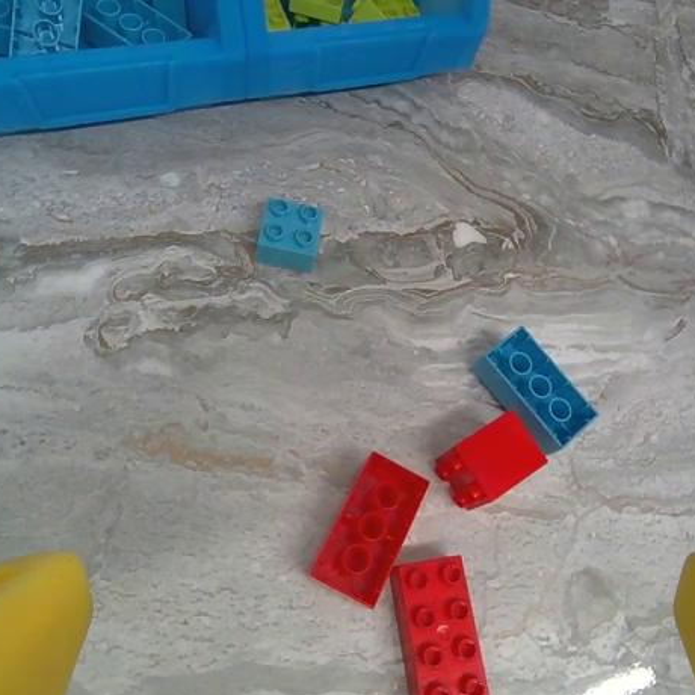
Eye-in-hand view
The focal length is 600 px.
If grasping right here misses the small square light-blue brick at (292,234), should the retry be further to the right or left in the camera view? Left.
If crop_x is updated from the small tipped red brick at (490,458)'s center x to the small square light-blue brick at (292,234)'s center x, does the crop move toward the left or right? Left.
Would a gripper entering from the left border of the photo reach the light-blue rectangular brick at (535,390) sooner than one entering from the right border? No.
